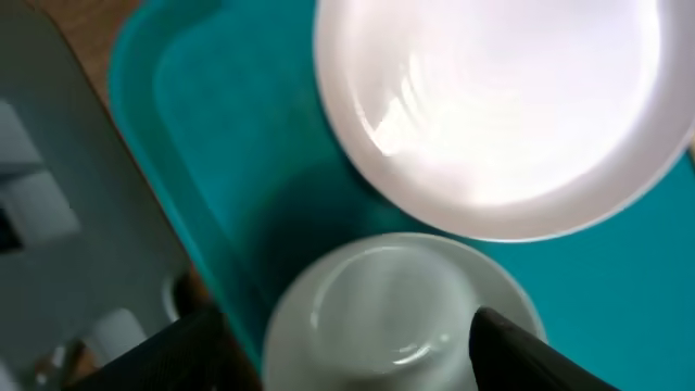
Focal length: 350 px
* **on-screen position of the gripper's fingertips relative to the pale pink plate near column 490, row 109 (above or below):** below
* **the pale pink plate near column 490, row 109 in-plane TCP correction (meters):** right 0.074, up 0.032
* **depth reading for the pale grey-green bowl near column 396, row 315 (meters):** 0.196
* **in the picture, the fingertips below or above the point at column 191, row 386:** above
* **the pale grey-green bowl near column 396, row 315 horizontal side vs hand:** right
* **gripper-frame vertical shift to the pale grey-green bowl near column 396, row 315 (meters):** down 0.074
